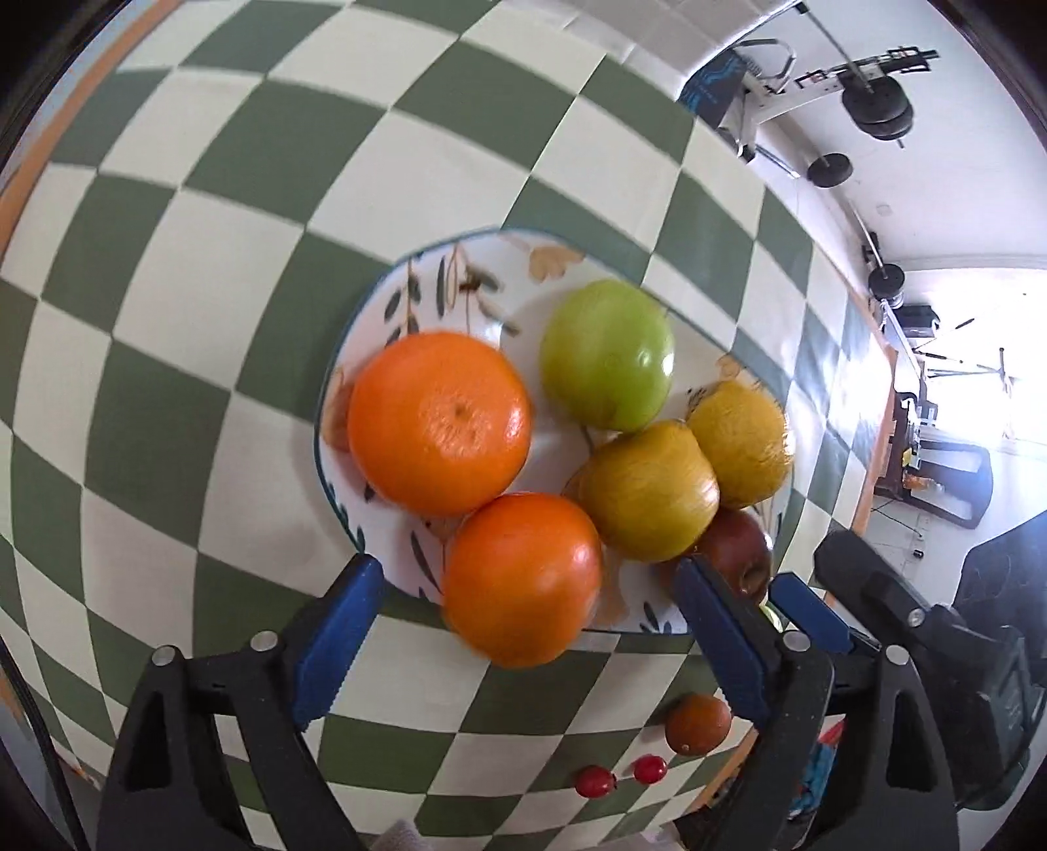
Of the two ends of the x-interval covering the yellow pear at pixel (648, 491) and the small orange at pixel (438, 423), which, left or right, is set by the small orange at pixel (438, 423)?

left

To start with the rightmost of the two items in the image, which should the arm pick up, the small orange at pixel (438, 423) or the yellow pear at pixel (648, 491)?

the yellow pear

